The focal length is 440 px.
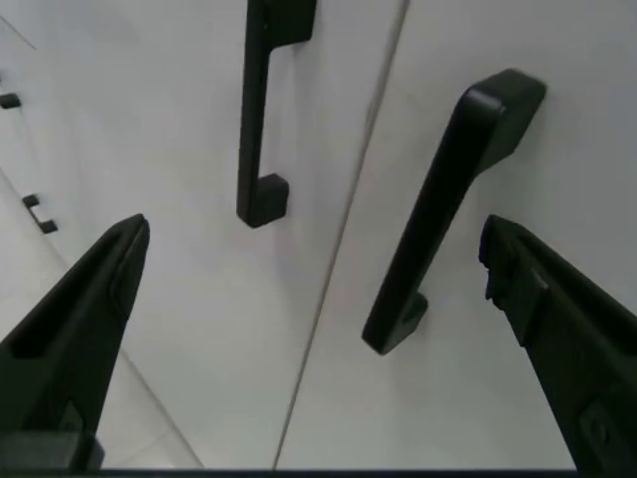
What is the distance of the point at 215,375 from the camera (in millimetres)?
371

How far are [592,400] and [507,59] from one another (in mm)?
74

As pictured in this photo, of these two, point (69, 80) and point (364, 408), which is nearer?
point (364, 408)

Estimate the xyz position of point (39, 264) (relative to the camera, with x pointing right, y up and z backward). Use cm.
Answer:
(-56.0, -5.2, -82.5)

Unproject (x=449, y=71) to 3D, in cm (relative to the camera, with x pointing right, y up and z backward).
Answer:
(3.4, 4.3, -11.5)

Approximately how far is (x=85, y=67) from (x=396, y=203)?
29.9 centimetres

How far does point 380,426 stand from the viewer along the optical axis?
0.665 feet

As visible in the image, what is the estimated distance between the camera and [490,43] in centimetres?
10.5

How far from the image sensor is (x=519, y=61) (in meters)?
0.102

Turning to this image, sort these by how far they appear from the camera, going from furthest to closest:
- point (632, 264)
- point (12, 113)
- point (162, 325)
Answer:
point (12, 113)
point (162, 325)
point (632, 264)

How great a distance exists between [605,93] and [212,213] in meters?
0.204

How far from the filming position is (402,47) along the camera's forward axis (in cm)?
12.2

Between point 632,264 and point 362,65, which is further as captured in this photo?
point 362,65

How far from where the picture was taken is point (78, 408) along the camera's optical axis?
7.9 cm

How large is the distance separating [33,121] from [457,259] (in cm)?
57.2

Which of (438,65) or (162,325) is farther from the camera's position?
(162,325)

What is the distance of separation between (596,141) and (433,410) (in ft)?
0.381

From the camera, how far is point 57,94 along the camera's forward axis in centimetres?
40.0

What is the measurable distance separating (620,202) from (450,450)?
118 mm

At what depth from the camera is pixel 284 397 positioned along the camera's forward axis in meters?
0.275

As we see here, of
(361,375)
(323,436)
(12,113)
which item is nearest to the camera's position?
(361,375)

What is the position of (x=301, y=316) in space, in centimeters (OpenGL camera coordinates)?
(-0.9, -4.0, -22.1)

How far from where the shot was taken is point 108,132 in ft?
1.107
